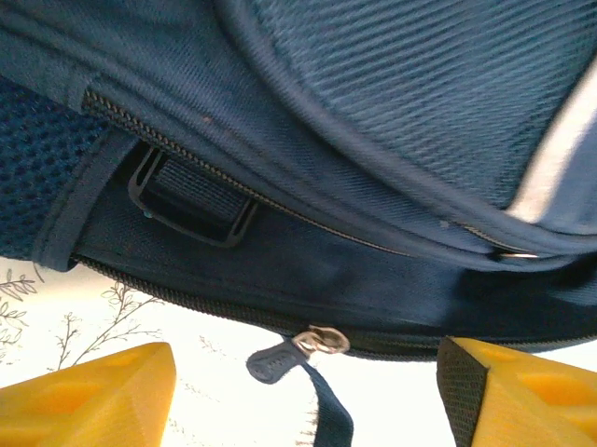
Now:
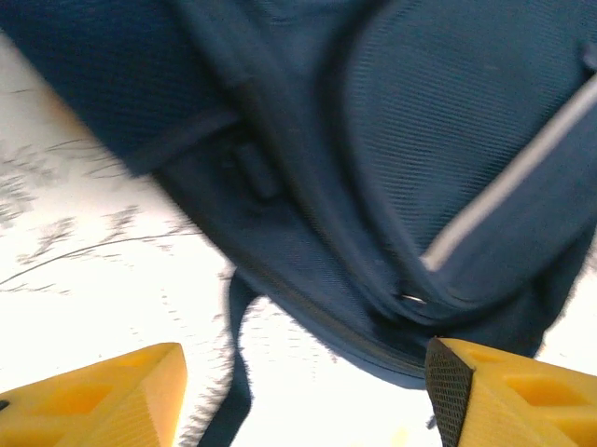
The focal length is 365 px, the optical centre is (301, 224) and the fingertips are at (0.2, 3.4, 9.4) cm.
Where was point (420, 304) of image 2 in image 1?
[528, 258]
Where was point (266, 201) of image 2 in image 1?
[236, 225]
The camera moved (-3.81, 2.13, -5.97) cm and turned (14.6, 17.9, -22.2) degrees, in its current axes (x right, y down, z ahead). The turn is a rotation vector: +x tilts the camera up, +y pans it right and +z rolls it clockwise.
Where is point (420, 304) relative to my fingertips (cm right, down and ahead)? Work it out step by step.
Same point in image 1: (528, 258)
Lens distortion: small
Corrected for the turn = (528, 258) rotated by (-14.6, -17.9, 22.2) degrees = (361, 405)
Parallax in y = 405 − 304 = 101 px
Pixels from centre = 405 − 224 = 181 px
Depth = (focal length × move down − pixels from centre × move ahead) / parallax = (365 × 2.13 − 181 × (-5.97)) / 101 = (777.45 − (-1080.57)) / 101 = 1858.02 / 101 = 18.4 cm
Right of the camera = (x − centre x) × depth / focal length = (420 − 301) × 18.4 / 365 = 6.0 cm
Down from the camera = (y − centre y) × depth / focal length = (304 − 224) × 18.4 / 365 = 4.0 cm
From the fingertips = (right, down, depth) − fingertips = (6.0, 4.0, 18.4) − (0.2, 3.4, 9.4) = (5.8, 0.6, 9.0) cm
Between the fingers? no
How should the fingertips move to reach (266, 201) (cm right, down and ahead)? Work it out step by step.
Same point in image 1: (236, 225)
Lens distortion: small
Corrected for the turn = (236, 225) rotated by (-14.6, -17.9, 22.2) degrees = (92, 271)
Parallax in x = 92 − 266 = -174 px
Pixels from centre = 92 − 301 = -209 px
Depth = (focal length × move right − pixels from centre × move ahead) / parallax = (365 × (-3.81) − (-209) × (-5.97)) / (-174) = (-1390.65 − 1247.73) / (-174) = -2638.38 / (-174) = 15.2 cm
Right of the camera = (x − centre x) × depth / focal length = (266 − 301) × 15.2 / 365 = -1.5 cm
Down from the camera = (y − centre y) × depth / focal length = (201 − 224) × 15.2 / 365 = -1.0 cm
From the fingertips = (right, down, depth) − fingertips = (-1.5, -1.0, 15.2) − (0.2, 3.4, 9.4) = (-1.7, -4.4, 5.8) cm
Between the fingers? no
